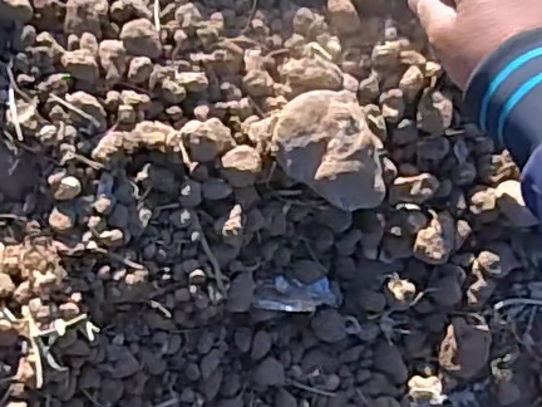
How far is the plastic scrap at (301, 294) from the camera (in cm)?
47.9
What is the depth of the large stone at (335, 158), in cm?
44.9
